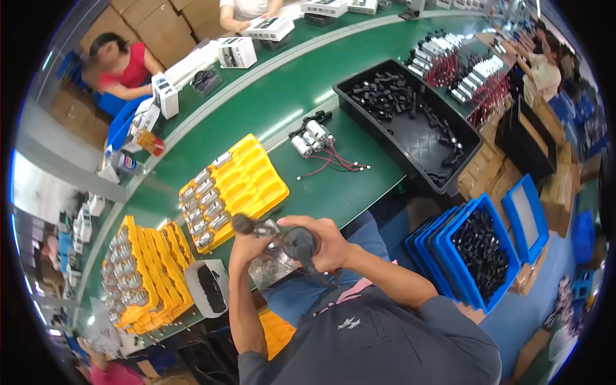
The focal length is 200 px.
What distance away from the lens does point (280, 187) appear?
1.651ft

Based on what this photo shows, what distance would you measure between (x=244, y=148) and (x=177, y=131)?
388 millimetres

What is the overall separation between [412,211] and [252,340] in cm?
118.1

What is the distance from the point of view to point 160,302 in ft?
0.98

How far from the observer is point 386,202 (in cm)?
128.6

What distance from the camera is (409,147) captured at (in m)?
1.42

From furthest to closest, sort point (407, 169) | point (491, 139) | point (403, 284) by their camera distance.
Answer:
1. point (491, 139)
2. point (407, 169)
3. point (403, 284)

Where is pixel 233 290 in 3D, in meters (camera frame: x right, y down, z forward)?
(-0.164, 0.197, 0.338)

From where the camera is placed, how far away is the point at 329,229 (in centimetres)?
27.6

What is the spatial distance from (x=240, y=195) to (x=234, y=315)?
318 millimetres

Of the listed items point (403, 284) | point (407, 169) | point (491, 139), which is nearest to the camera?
point (403, 284)

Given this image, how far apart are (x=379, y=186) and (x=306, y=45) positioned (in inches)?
27.05

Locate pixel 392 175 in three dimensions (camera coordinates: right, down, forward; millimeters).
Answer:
(210, -46, 502)

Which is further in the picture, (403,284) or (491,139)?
(491,139)

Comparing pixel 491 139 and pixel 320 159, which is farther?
pixel 491 139

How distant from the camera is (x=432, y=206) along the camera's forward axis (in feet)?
3.45

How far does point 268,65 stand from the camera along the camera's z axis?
0.69 m

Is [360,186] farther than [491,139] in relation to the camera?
No

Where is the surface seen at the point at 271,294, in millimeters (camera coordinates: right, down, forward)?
(-152, 359, 613)

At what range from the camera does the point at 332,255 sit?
0.27 meters

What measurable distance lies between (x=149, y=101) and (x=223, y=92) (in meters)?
0.40

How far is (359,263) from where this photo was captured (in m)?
0.30

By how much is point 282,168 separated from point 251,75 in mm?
467
